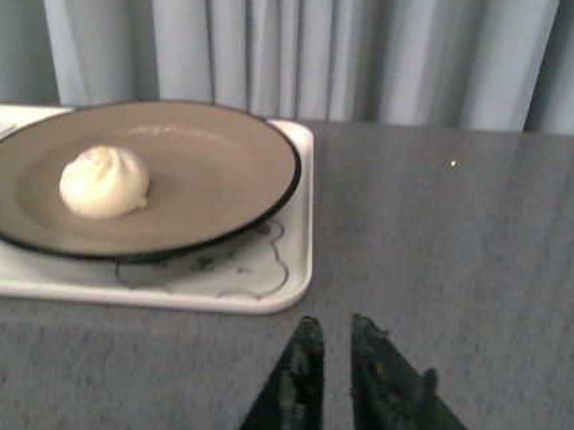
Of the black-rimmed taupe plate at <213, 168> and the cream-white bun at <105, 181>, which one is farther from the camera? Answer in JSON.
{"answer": "black-rimmed taupe plate"}
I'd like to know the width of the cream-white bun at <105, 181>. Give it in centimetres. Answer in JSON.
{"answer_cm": 5.8}
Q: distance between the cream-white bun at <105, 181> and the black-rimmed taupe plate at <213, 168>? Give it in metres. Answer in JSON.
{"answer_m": 0.102}
